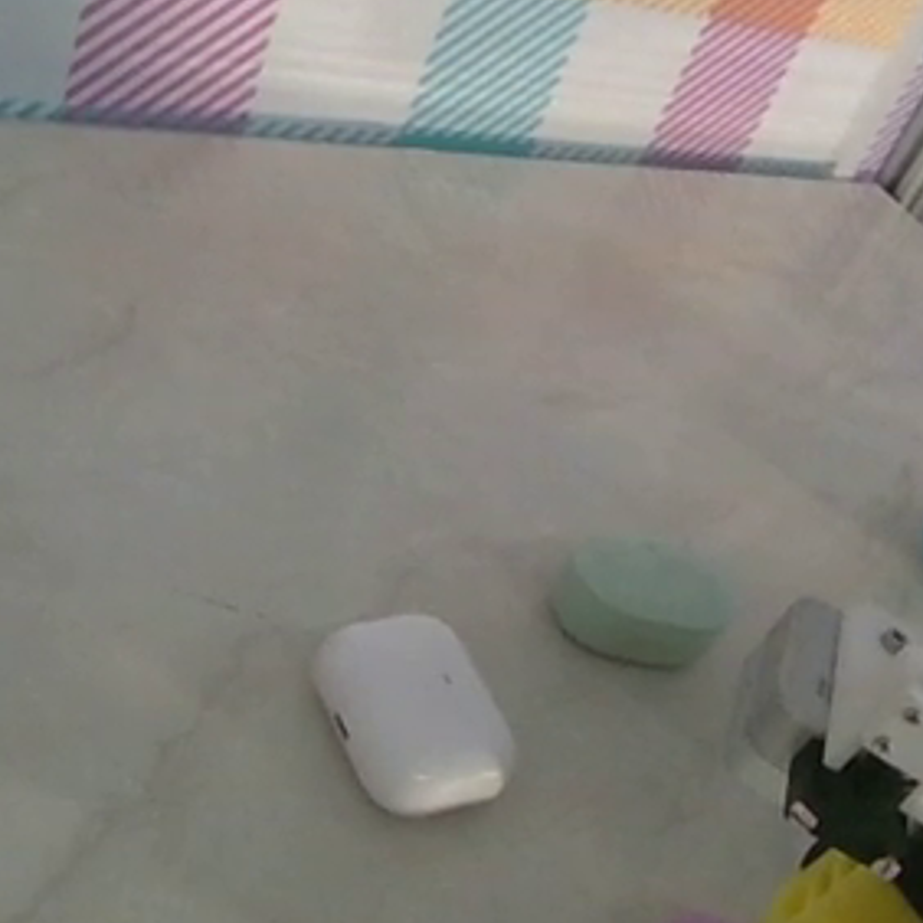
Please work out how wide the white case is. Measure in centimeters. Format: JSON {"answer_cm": 4.2}
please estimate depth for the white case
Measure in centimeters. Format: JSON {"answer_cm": 34.1}
